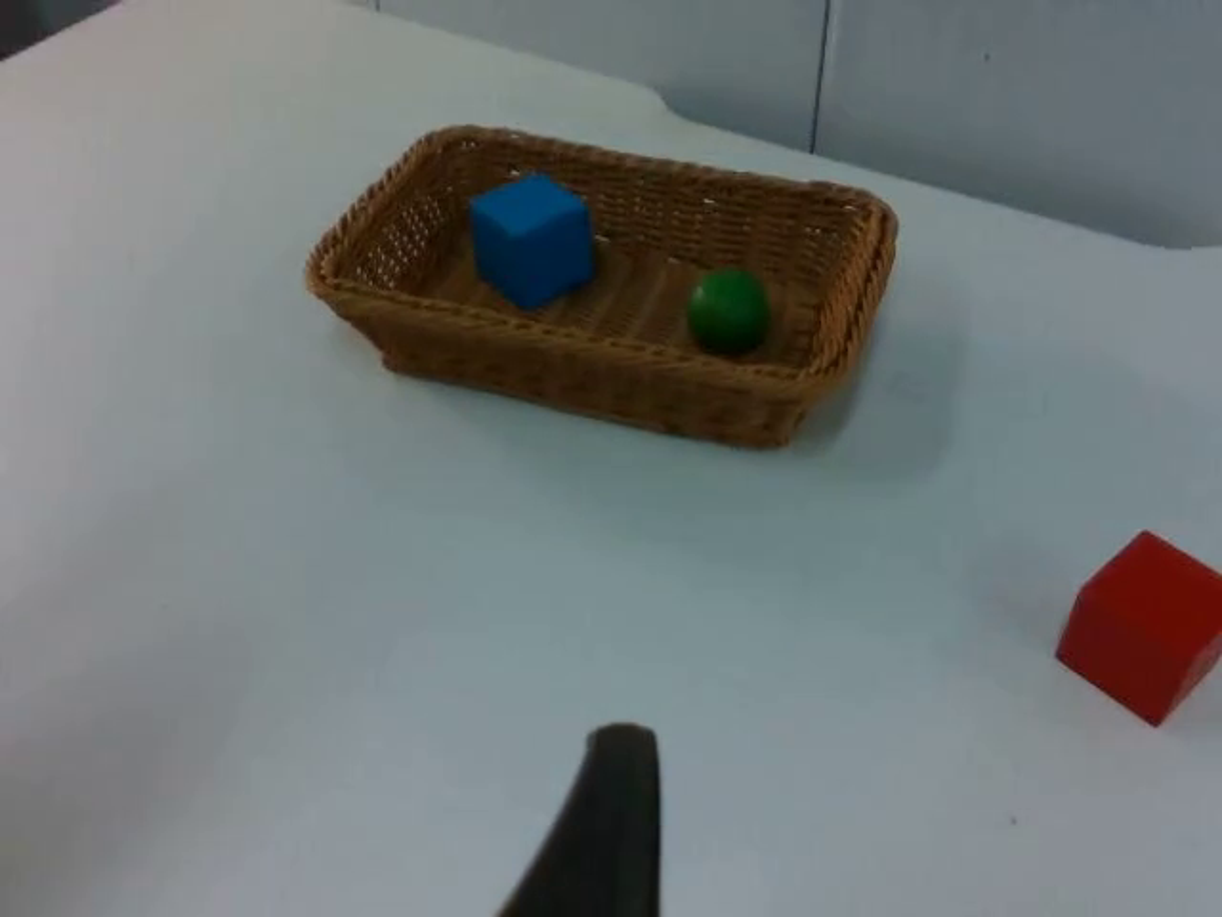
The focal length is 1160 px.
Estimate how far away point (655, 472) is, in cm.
60.0
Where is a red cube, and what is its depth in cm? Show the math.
Position in the image: (1144, 623)
Edges: (1103, 690), (1195, 559)
Apparent span = √((1195 - 1103)² + (690 - 559)²) = 160 px
True span ≈ 6.6 cm
Depth = focal length × true span / apparent span = 1160 × 6.6 / 160 = 47.9 cm
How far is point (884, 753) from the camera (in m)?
0.478
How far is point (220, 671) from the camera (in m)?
0.519
